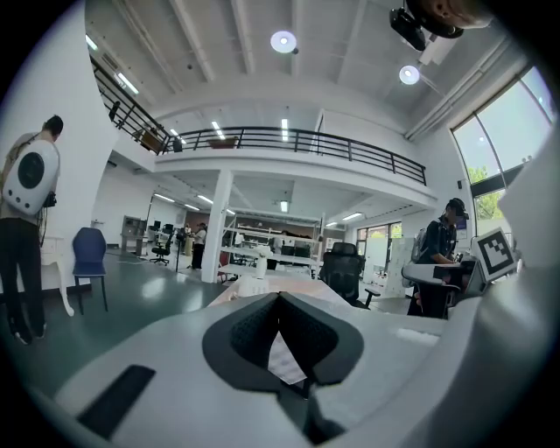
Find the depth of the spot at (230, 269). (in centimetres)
Its depth is about 248.3 cm.
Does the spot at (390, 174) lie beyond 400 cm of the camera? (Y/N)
N
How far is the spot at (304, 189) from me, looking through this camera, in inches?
Looks like 135.0 in.
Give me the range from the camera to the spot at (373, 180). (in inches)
91.9 in or so.
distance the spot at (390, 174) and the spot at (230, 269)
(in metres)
Around 3.956 m.
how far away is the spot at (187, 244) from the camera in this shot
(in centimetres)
Roughly 516.5 cm.
